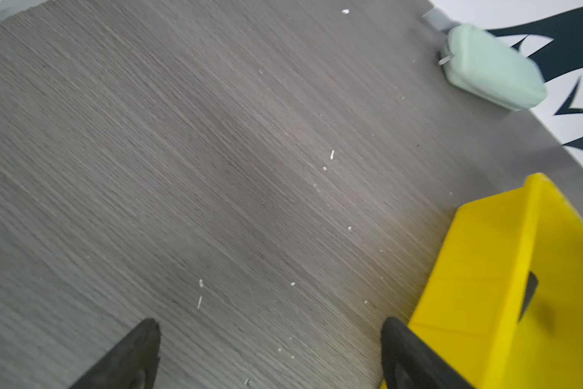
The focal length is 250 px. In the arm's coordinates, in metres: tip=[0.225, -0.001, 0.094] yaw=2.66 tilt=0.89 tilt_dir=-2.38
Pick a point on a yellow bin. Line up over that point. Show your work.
Yellow bin: at (544, 363)
Where the gripper would land: (212, 322)
Gap right in the image ≈ 0.339 m
Gap up in the image ≈ -0.049 m
Image right, in the arm's axes = (cos(yaw), sin(yaw)) = (cos(2.66), sin(2.66)) = (-0.886, 0.463)
Image up, in the arm's axes = (-sin(yaw), cos(yaw)) = (-0.463, -0.886)
Move = gap right · image right + gap up · image up = 0.339 · (-0.886, 0.463) + (-0.049) · (-0.463, -0.886) = (-0.278, 0.200) m
Goal = tip + move = (0.225, -0.001) + (-0.278, 0.200) = (-0.053, 0.199) m
Distance to move = √((-0.278)² + 0.200²) = 0.342 m
Lined up already (within 0.02 m)? 0.342 ≥ 0.02, so no
